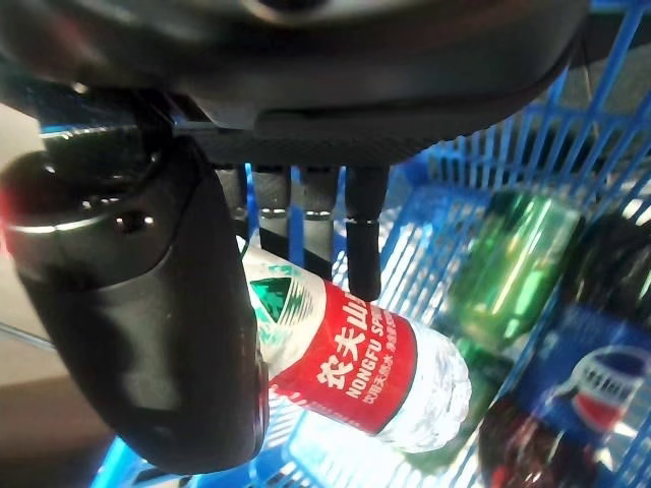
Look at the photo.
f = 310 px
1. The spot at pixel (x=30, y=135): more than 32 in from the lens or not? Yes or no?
no
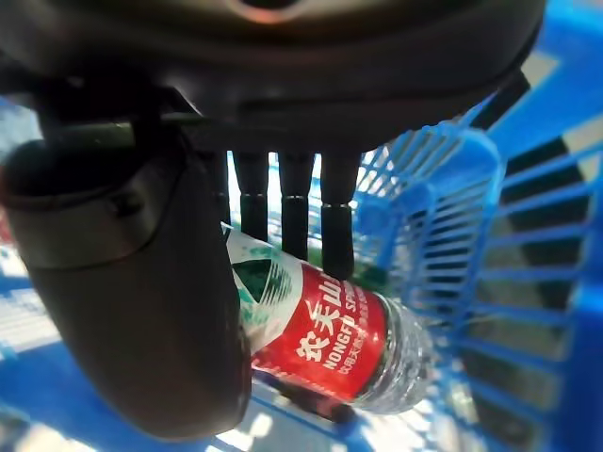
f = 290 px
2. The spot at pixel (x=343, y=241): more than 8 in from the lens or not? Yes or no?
no
